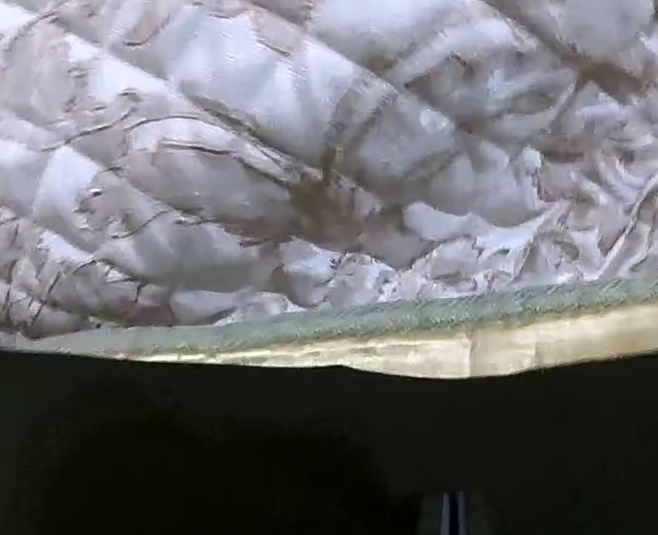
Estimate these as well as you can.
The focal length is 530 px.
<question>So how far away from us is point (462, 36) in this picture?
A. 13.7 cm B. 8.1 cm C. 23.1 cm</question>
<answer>A</answer>
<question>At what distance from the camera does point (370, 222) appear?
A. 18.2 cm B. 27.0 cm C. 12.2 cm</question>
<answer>A</answer>
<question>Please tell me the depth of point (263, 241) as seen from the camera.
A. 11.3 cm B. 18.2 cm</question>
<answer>B</answer>
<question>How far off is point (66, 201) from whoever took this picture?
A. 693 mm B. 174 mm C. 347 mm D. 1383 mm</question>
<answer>B</answer>
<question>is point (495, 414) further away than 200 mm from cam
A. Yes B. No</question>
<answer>B</answer>
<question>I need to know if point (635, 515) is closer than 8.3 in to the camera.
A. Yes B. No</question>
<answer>A</answer>
